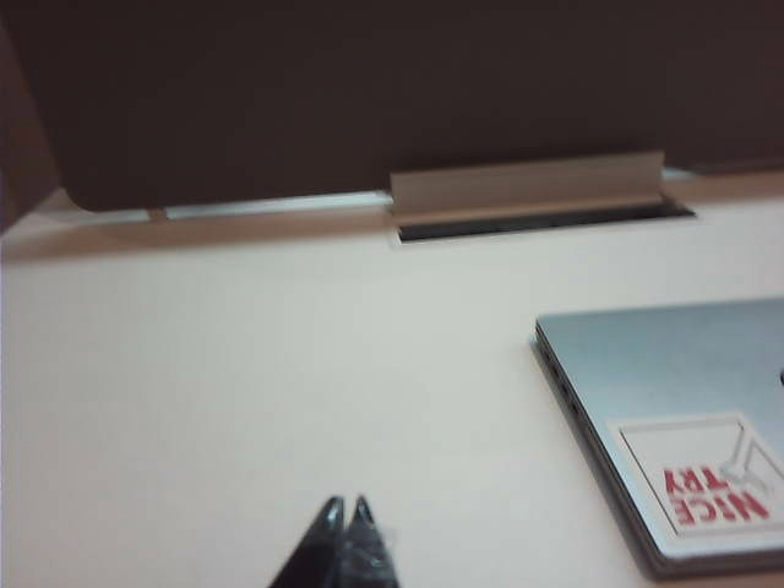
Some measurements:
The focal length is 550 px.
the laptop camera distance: 379 millimetres
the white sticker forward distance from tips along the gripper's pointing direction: 165 millimetres
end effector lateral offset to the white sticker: 183 millimetres to the right
